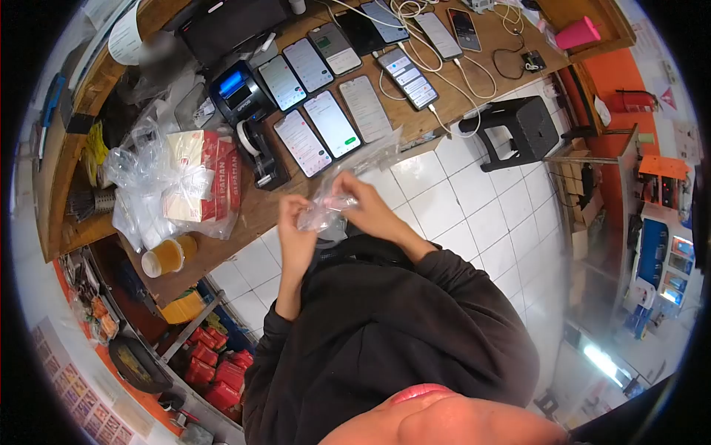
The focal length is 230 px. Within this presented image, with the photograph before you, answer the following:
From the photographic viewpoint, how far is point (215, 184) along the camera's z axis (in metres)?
0.399

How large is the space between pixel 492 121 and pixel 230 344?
2.518 metres

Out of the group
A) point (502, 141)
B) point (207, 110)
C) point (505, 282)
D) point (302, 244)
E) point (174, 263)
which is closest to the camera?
point (302, 244)

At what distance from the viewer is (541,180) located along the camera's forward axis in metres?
1.445

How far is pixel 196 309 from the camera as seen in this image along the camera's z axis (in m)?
1.095

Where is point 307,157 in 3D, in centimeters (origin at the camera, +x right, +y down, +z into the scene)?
(-12.5, -13.8, 50.7)

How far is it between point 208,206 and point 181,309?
4.127ft

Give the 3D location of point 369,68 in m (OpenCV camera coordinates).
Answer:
(0.021, -0.363, 0.477)

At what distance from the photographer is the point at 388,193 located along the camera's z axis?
1336 mm

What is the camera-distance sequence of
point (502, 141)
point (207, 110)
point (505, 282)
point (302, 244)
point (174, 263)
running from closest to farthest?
1. point (302, 244)
2. point (174, 263)
3. point (207, 110)
4. point (502, 141)
5. point (505, 282)

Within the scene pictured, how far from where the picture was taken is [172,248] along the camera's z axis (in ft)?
1.344

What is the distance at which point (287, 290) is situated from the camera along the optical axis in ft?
1.121

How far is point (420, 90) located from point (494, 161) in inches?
39.19

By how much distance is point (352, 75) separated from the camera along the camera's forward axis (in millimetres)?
478

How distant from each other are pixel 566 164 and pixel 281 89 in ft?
6.433

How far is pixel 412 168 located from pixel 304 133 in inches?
38.01

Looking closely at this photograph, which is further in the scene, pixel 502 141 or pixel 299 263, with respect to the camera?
pixel 502 141

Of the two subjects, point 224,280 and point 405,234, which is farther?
point 224,280

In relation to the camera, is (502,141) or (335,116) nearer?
(335,116)

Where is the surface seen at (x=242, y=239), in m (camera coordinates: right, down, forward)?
(-0.312, 0.059, 0.540)

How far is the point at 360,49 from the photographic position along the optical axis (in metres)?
0.468

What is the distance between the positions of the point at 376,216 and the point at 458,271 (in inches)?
7.14

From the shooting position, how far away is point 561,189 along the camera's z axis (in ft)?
4.503
